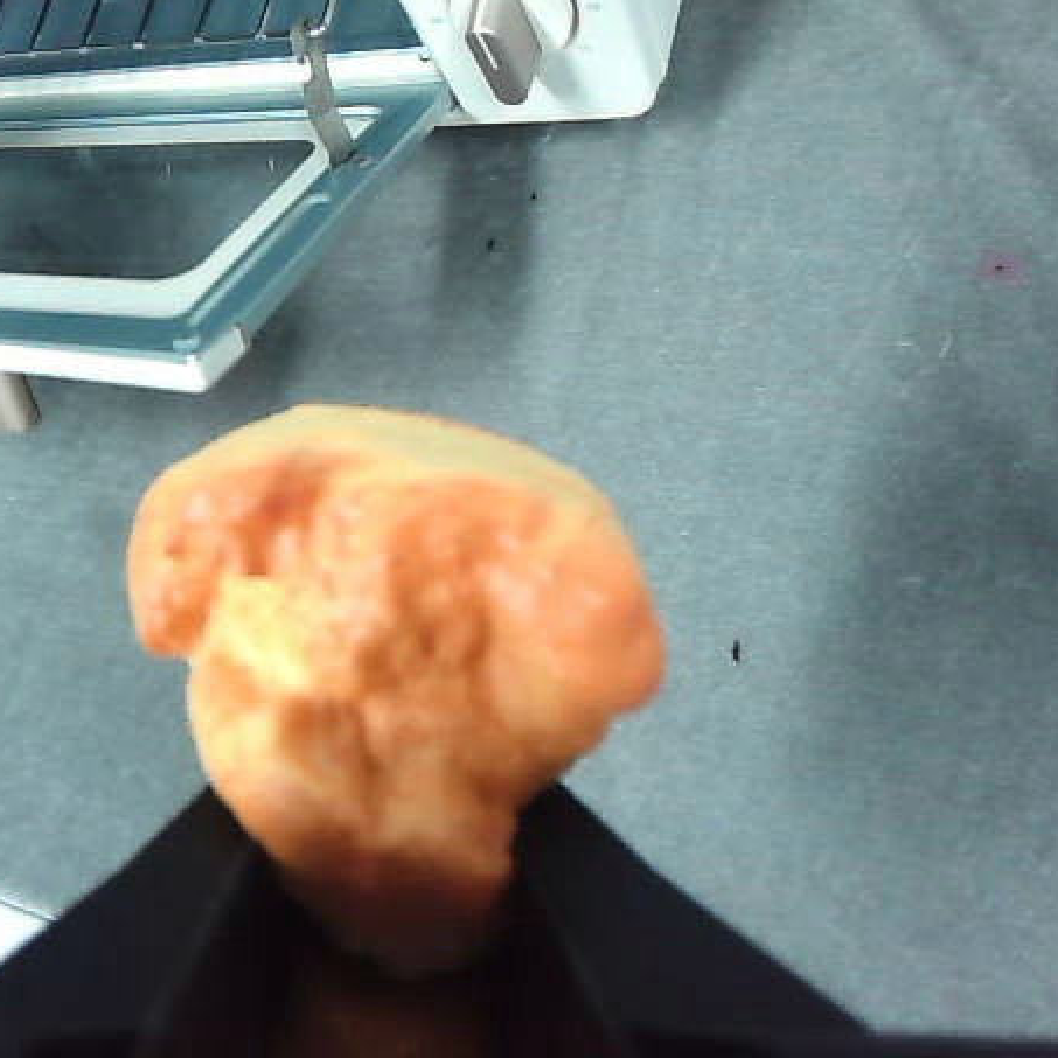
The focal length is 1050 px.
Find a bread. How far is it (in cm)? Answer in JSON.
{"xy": [395, 638], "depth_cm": 8.4}
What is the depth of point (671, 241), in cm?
34.1
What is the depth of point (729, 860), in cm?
27.9
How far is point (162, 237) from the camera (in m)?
0.436
